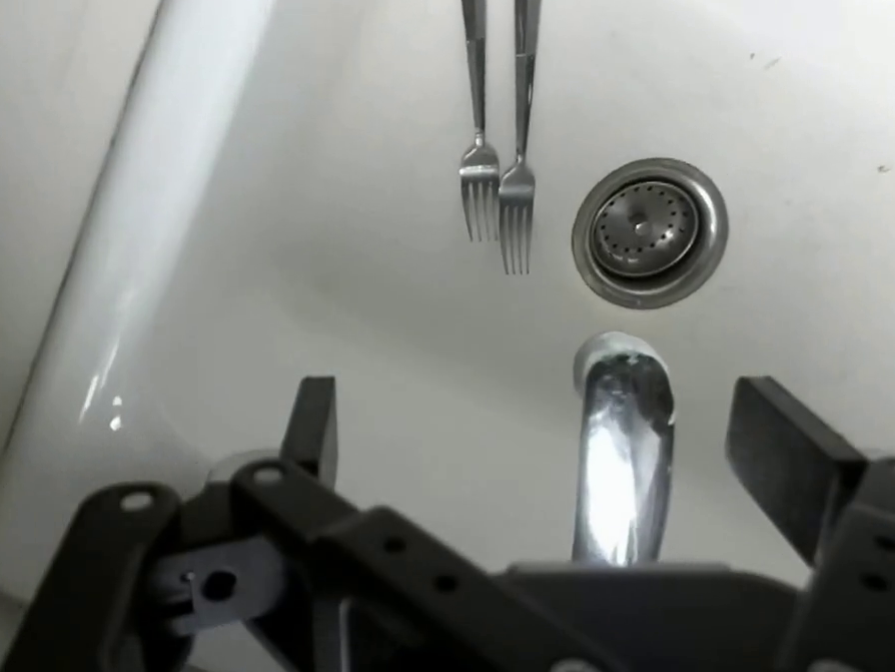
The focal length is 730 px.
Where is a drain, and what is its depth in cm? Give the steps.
Pixel: (651, 229)
Endpoints: (573, 233), (727, 233)
Size in the image = 727 − 573 = 154 px
True size ≈ 11.3 cm
Distance = focal length × true size ÷ size in the image = 730 × 11.3 ÷ 154 = 53.6 cm
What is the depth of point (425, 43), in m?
0.50
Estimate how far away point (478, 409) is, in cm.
58.1
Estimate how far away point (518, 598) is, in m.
0.08
